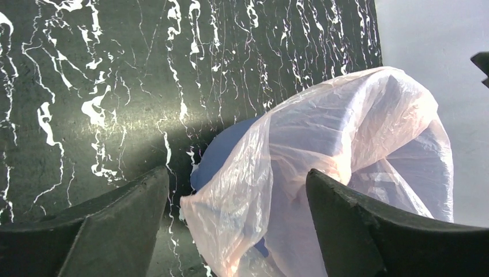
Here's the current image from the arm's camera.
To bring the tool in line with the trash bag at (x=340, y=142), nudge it right.
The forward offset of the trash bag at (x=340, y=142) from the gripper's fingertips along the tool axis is 2.3 cm.
